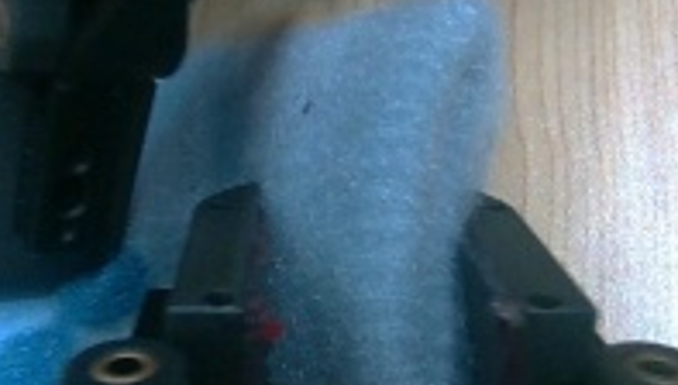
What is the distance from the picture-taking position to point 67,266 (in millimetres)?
97

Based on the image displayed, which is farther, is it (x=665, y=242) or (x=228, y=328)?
(x=665, y=242)

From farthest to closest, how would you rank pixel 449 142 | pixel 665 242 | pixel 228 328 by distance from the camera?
pixel 665 242, pixel 449 142, pixel 228 328

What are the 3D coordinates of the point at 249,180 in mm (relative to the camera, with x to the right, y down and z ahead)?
(-12, -2, 100)

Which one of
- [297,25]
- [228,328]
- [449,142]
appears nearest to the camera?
[228,328]

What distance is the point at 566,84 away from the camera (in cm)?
12.8

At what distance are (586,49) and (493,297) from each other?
0.070m

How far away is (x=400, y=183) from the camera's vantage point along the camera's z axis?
87 millimetres

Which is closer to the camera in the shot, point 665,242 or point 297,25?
point 665,242

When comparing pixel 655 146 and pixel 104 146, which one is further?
pixel 655 146

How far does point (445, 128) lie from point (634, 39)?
2.17 inches

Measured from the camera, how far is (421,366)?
3.17 inches

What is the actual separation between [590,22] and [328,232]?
7.0cm

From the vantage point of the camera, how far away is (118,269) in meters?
0.099

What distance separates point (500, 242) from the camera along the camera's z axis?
86 mm

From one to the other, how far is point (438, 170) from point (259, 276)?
0.081ft

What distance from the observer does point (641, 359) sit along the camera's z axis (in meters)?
0.073

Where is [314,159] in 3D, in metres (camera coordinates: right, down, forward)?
(-0.003, -0.004, 0.095)

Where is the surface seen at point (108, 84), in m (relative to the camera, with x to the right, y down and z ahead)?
(-0.026, -0.012, 0.084)

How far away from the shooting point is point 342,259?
3.39 inches

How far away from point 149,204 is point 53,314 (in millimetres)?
22

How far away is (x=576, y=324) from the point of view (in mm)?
72
